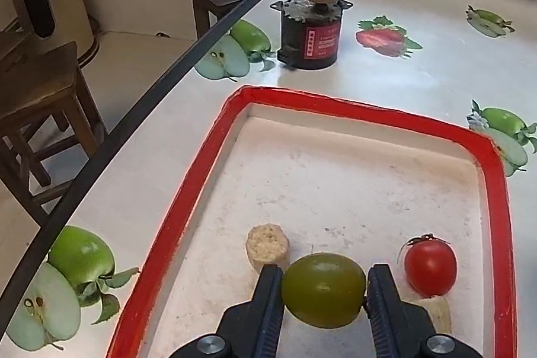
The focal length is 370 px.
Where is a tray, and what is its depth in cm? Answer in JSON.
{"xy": [354, 179], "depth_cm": 26.2}
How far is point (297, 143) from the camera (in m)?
0.279
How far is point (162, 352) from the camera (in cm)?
17.6
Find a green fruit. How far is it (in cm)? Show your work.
Position in the image: (324, 285)
Edges: (282, 281), (362, 298)
Apparent size = √((362 - 282)² + (298 - 281)²) = 82 px
Actual size ≈ 2.6 cm
Depth = focal length · actual size / apparent size = 370 · 2.6 / 82 = 11.7 cm
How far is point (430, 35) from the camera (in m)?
0.410
